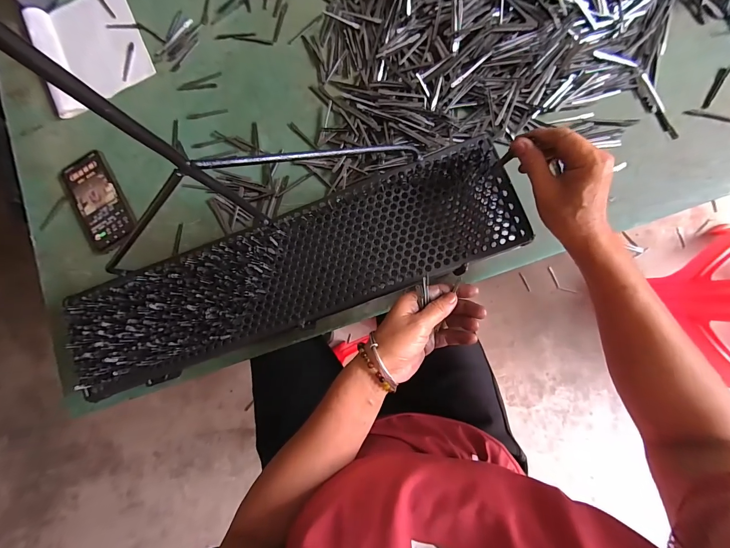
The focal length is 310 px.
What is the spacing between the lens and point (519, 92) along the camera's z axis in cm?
43.8

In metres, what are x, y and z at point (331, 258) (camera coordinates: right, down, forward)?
(-0.042, -0.019, 0.387)

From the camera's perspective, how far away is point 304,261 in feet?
1.289

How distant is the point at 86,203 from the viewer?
1.621 ft

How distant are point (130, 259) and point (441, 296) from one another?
479 mm

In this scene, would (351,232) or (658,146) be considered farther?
(658,146)

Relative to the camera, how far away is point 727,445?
0.259 m

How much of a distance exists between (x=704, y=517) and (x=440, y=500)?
0.182 metres

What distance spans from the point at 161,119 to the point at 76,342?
0.364 meters

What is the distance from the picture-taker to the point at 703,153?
42.0 cm

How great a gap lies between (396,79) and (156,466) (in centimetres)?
140.5

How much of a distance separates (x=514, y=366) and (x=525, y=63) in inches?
33.72

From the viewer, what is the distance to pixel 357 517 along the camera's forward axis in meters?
0.239

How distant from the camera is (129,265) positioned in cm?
48.4

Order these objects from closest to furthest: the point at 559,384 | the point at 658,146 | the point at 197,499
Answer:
the point at 658,146 → the point at 559,384 → the point at 197,499

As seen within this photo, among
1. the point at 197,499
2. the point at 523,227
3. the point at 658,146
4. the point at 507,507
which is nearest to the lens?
the point at 507,507

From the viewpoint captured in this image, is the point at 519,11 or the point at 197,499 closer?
the point at 519,11

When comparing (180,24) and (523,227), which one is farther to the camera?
(180,24)

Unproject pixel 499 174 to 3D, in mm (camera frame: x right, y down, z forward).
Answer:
(162, -120, 372)

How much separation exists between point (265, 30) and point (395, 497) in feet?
2.156

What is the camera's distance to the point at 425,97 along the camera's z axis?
17.78 inches

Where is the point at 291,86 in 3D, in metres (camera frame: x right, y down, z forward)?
(-0.116, -0.297, 0.491)

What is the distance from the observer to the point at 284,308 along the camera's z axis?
388 millimetres
